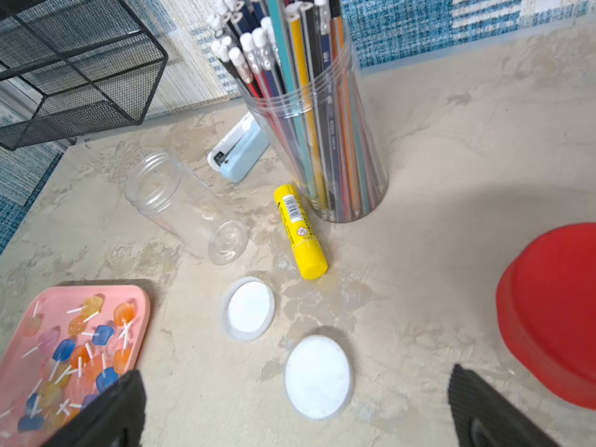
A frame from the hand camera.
Wrist camera up/down from the gripper's centerline toward the pencil holder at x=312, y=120 ... up
the pencil holder depth from viewpoint (metres) ... 0.214
forward reach from the gripper tips to the yellow glue stick (metres) ... 0.182
TCP lateral offset to the yellow glue stick (metres; count left as positive) ... -0.004
TCP lateral offset to the pencil holder (metres; use signs: + is left) ... -0.007
